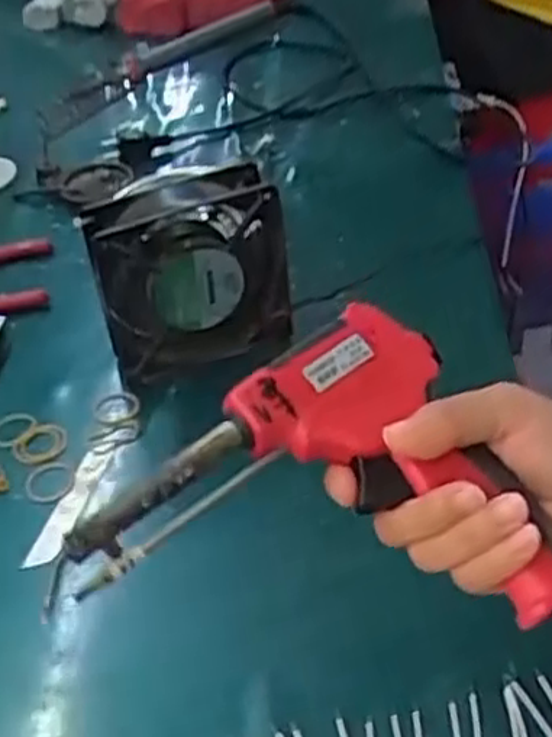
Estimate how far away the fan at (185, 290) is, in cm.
59.5
